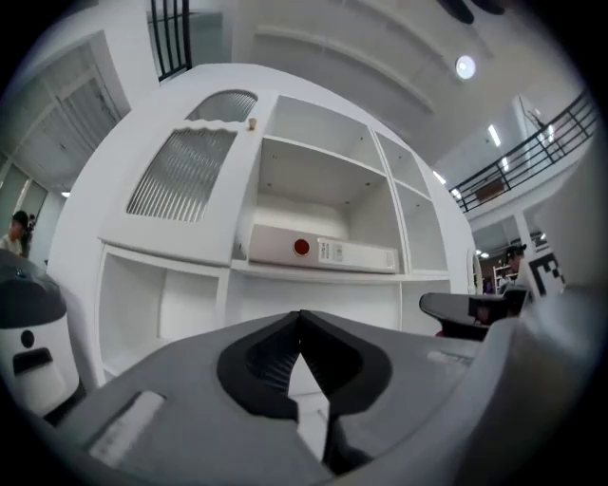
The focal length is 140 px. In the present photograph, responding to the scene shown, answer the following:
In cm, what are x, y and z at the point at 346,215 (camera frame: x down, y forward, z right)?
(-11.8, 62.3, 19.6)

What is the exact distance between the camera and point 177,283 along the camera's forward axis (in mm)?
378

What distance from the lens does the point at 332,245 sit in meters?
0.254

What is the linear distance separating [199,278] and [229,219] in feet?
1.092

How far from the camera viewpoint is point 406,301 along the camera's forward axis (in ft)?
1.880

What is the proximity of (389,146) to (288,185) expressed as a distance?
56.0cm

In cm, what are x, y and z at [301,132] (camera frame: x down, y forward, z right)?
(-50.9, 56.8, -0.5)

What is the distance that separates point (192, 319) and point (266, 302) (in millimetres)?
254

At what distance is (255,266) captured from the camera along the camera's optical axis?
0.221m

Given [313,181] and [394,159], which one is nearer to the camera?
[313,181]

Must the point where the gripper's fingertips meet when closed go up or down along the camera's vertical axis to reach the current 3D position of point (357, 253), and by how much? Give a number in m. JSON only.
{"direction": "up", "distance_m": 0.031}

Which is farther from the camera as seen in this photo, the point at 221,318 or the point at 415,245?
the point at 415,245

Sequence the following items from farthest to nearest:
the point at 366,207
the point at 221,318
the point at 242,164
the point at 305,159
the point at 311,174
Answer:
the point at 366,207 > the point at 311,174 > the point at 305,159 > the point at 242,164 > the point at 221,318

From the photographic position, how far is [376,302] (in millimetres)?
558

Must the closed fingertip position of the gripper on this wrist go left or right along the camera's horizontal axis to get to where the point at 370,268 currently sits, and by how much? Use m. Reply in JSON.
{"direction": "right", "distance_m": 0.129}

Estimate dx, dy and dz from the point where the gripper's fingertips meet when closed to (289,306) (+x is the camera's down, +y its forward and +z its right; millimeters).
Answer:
(165, 352, -53)

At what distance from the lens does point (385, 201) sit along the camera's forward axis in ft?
1.354

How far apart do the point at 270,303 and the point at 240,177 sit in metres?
0.385

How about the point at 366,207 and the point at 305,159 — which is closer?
the point at 305,159

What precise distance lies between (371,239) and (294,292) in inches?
12.77

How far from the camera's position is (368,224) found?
0.489 m

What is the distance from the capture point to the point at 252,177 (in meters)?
0.289

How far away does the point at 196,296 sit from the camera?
1.271 ft

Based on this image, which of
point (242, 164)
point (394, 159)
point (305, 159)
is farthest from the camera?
point (394, 159)

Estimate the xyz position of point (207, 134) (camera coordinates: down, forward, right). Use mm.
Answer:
(-265, 263, -233)

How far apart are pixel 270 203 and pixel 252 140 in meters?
0.268

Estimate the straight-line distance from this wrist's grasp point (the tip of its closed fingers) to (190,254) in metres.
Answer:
0.196
